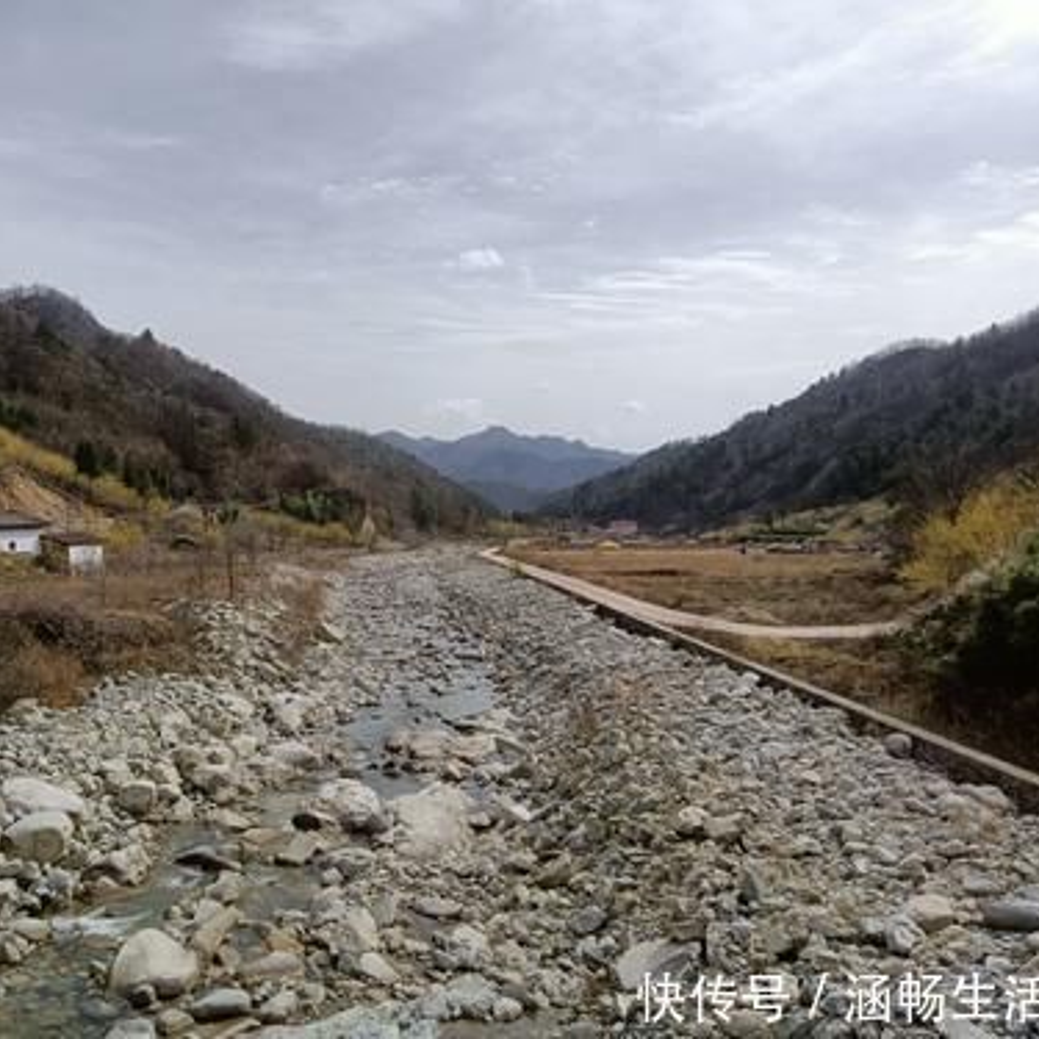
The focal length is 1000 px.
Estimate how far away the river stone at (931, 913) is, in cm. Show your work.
Opposite edges: (905, 912), (956, 912)
True span ≈ 33.6 cm
Apparent span = 956 - 905 = 51 px
Distance = focal length · true span / apparent span = 1000 · 33.6 / 51 = 658.8 cm
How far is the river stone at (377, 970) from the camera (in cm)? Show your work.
Opposite edges: (357, 959), (398, 979)
True span ≈ 35.1 cm
Apparent span = √((398 - 357)² + (979 - 959)²) = 46 px
Distance = focal length · true span / apparent span = 1000 · 35.1 / 46 = 763.0 cm
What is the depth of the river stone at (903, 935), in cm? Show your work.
Opposite edges: (882, 935), (923, 935)
True span ≈ 26.0 cm
Apparent span = 923 - 882 = 41 px
Distance = focal length · true span / apparent span = 1000 · 26.0 / 41 = 634.1 cm
